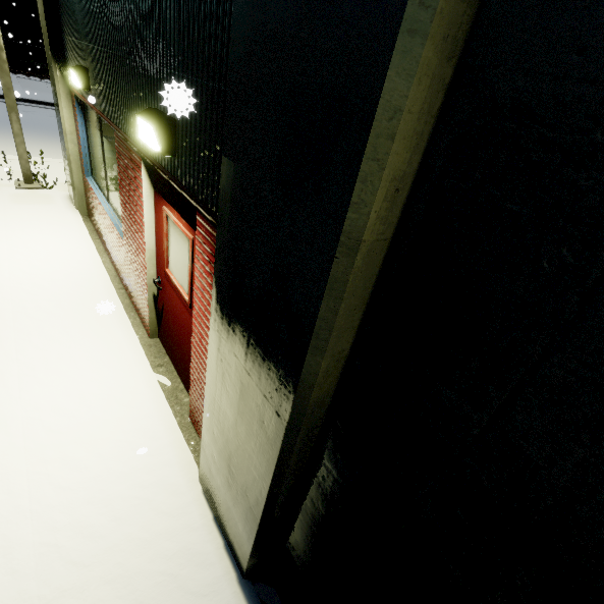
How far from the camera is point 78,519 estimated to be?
271 centimetres

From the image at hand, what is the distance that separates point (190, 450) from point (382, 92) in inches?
145

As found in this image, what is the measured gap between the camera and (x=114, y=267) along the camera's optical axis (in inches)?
238

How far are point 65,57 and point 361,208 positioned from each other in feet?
26.2

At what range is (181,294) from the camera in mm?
3517

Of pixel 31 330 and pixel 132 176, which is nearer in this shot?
pixel 132 176

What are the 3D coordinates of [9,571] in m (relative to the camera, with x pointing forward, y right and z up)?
(2.38, -2.06, -1.91)

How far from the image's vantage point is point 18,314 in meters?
4.48

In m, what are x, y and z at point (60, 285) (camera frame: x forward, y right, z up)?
(5.14, -3.72, 0.25)

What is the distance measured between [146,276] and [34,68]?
3716 centimetres

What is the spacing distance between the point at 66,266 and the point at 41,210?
2.60 meters

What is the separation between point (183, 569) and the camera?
8.41 feet

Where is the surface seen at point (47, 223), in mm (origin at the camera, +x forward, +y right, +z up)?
(6701, -5104, 1572)

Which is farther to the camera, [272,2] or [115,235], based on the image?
[115,235]

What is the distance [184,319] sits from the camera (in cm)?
365

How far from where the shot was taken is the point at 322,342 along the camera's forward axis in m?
1.30

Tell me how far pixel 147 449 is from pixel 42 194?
25.5 feet

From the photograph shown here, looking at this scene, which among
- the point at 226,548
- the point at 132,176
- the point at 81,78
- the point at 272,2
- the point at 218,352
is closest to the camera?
the point at 272,2

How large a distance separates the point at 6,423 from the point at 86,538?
149cm

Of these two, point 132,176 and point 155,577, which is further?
point 132,176

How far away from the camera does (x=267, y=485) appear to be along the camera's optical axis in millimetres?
1894

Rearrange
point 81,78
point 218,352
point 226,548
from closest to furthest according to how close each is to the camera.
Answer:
point 218,352
point 226,548
point 81,78

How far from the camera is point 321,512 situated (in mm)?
1884
